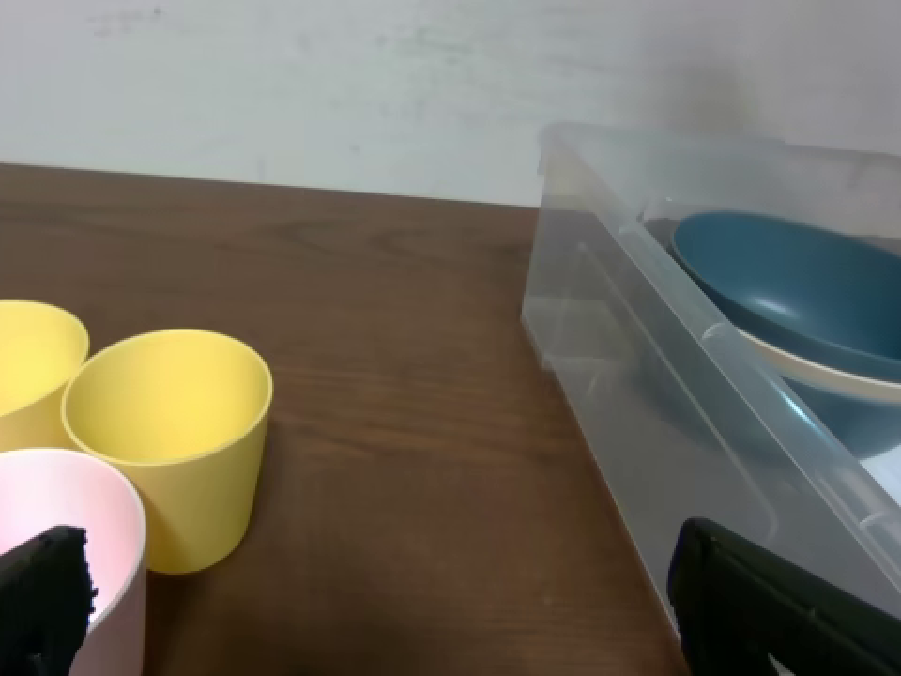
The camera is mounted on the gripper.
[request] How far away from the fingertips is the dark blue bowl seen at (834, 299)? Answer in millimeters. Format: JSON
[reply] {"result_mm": 436}
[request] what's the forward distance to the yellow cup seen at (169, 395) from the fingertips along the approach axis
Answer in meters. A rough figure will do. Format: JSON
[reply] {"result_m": 0.16}
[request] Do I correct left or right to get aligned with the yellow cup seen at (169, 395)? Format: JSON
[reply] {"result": "left"}
